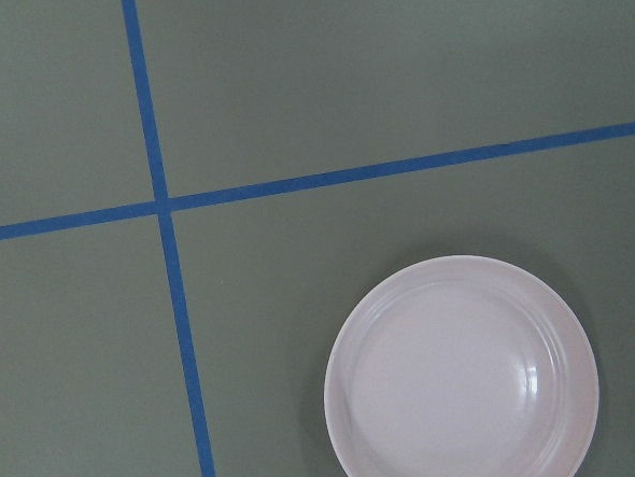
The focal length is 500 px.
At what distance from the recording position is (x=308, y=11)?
0.386m

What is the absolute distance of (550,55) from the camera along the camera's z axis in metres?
0.399

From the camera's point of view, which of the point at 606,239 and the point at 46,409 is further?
the point at 606,239

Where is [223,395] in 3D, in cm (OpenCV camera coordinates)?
(-7.1, 11.8, 37.3)

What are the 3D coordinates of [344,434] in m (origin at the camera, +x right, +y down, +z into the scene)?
(0.020, 0.143, 0.363)

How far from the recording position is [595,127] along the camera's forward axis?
400mm

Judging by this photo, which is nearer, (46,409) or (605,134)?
(46,409)

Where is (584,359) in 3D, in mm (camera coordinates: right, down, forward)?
(200, 90, 376)

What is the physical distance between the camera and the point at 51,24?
370 mm

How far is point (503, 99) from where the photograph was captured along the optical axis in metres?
0.395

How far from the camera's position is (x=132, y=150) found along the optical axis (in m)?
0.373

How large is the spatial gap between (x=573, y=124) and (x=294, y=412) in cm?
31.3

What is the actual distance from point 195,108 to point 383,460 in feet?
0.983

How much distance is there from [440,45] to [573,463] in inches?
13.01

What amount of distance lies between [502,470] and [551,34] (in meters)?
0.340

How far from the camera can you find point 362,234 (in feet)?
1.260

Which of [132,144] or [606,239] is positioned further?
[606,239]

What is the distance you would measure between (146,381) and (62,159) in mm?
176

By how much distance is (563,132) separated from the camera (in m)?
0.398

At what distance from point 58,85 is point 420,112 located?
274 mm

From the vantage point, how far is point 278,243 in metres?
0.379
